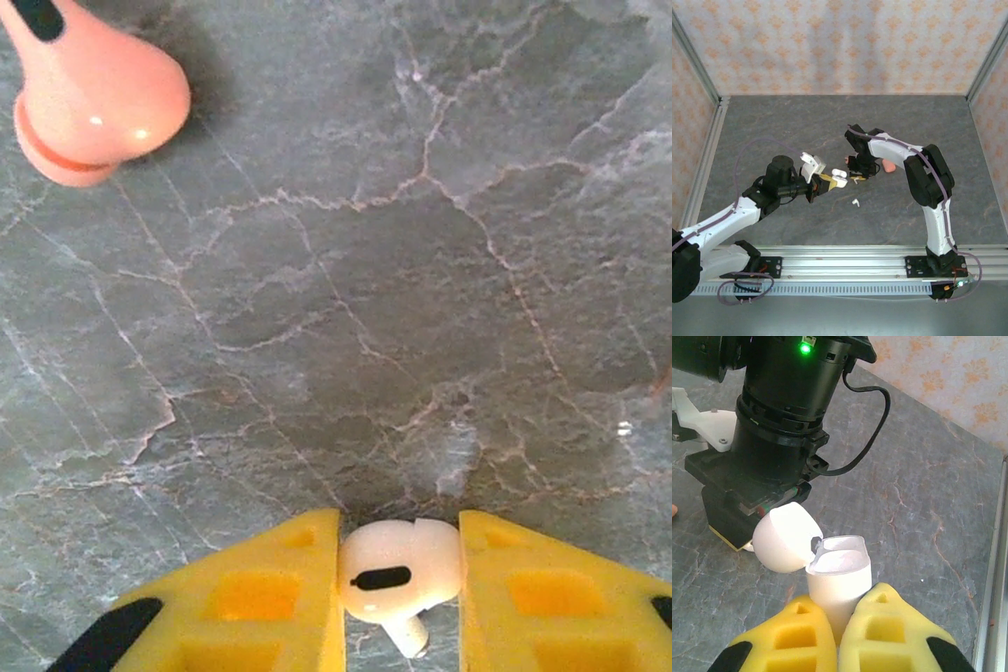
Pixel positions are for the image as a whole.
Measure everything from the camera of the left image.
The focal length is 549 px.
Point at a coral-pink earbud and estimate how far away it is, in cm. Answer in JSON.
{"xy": [92, 97], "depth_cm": 5.8}
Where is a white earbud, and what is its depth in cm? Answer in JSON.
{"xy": [395, 567], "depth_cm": 8.2}
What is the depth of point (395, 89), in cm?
6.4
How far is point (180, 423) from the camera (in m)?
0.09
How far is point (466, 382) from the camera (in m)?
0.08
